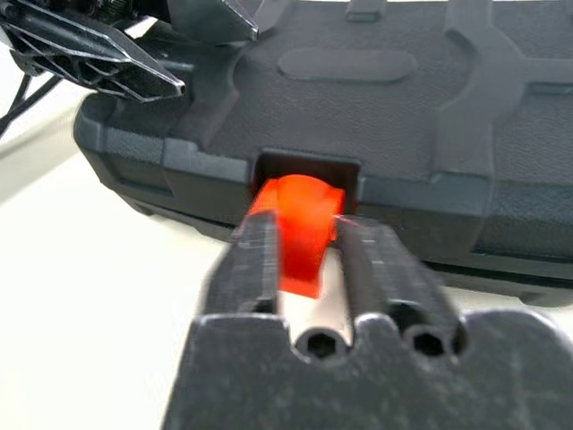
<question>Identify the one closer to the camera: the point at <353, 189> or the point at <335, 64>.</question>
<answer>The point at <353, 189></answer>
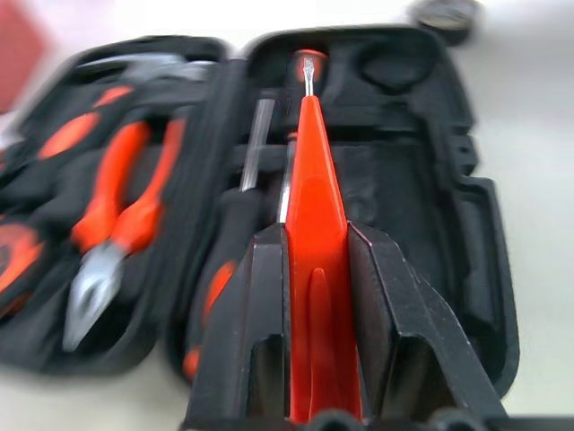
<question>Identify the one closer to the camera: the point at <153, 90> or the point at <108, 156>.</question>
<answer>The point at <108, 156></answer>
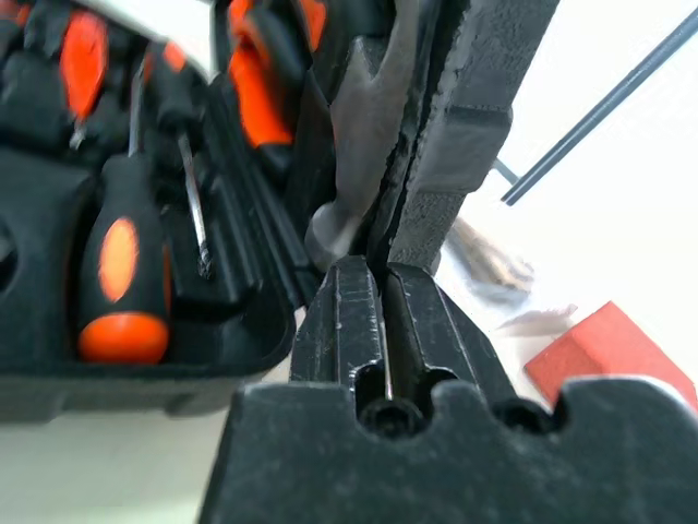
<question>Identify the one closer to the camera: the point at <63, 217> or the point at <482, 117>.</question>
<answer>The point at <482, 117></answer>
